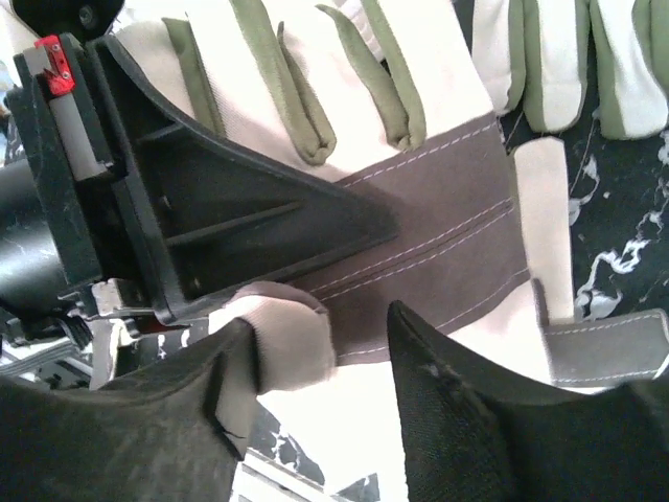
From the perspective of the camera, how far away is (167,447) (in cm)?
6.0

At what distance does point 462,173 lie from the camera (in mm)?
153

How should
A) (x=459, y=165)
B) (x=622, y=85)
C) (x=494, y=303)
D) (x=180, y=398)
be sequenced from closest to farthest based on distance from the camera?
(x=180, y=398)
(x=459, y=165)
(x=494, y=303)
(x=622, y=85)

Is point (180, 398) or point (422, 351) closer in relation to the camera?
point (180, 398)

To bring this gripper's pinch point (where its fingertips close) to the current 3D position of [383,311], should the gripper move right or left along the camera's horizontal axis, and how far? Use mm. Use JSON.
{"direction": "right", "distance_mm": 21}

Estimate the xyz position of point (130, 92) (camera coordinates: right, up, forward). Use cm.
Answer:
(-7.2, 5.7, 14.2)

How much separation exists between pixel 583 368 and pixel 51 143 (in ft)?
0.924

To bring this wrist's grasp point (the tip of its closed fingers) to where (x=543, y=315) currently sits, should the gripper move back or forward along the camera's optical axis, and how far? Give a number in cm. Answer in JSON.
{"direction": "forward", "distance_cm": 11.3}

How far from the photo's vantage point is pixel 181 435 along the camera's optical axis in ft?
0.214

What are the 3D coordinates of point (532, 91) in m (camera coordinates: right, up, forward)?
(0.125, 0.104, 0.258)

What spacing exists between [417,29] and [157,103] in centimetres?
9.8

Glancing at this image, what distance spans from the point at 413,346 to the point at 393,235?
0.053 meters

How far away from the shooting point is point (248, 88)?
15.4 centimetres

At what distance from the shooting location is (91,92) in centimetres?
12.9

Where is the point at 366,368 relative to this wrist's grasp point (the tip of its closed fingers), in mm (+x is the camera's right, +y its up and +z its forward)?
(15, -26, 17)

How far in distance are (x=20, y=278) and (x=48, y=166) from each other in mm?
39

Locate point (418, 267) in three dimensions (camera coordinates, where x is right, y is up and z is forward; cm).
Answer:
(3.2, -0.4, 15.6)

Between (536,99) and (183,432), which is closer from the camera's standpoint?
(183,432)

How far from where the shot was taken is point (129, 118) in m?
0.136

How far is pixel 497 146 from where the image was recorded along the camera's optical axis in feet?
0.518

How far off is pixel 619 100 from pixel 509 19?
0.286 feet

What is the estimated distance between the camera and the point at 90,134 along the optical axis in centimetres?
12.6

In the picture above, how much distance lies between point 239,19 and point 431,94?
0.079 meters

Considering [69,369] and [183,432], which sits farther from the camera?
[69,369]

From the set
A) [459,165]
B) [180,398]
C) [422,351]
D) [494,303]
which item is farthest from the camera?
[494,303]

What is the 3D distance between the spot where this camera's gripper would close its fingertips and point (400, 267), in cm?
3.2

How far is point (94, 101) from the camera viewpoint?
128mm
